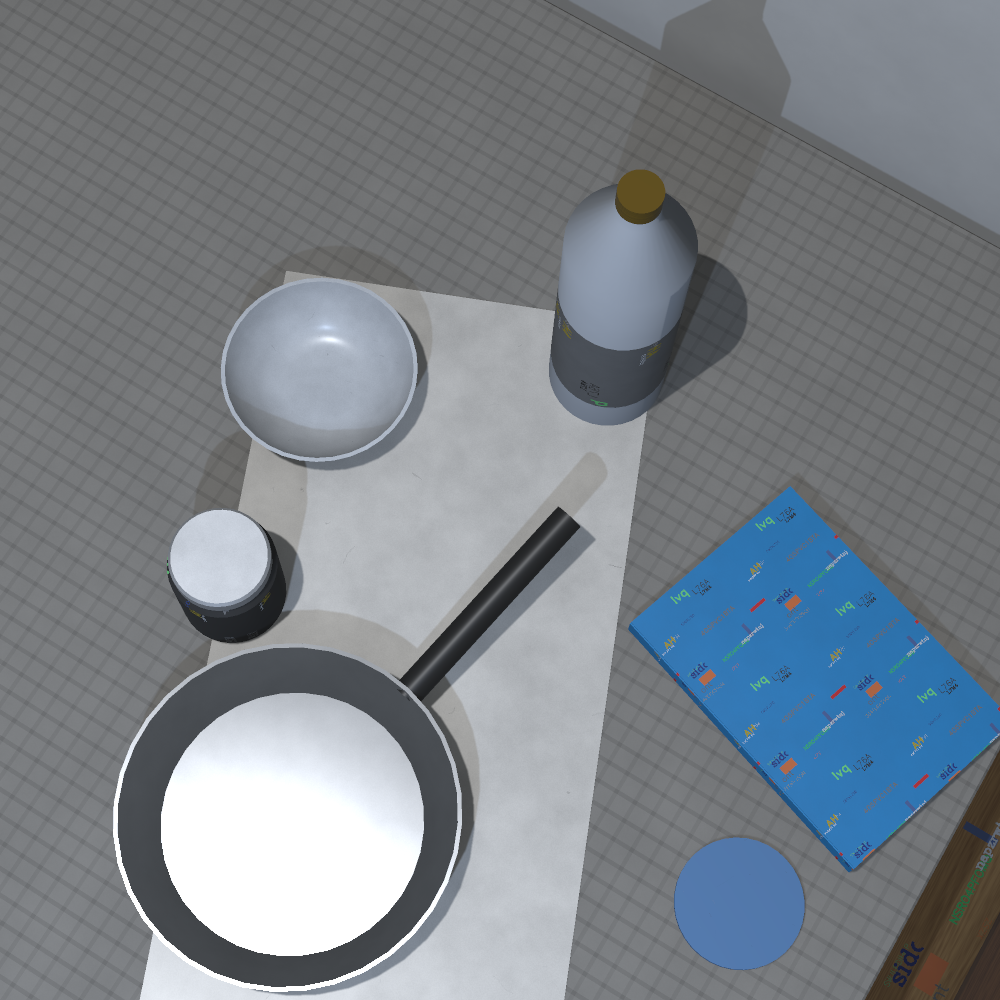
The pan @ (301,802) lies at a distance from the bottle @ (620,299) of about 0.43 m.
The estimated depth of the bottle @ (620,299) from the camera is 1.33 m.
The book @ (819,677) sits 1.48 m from the camera.
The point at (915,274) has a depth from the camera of 1.60 m.
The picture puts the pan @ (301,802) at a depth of 1.46 m.
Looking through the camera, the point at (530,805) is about 1.47 m away.
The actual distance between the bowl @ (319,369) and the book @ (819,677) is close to 0.44 m.
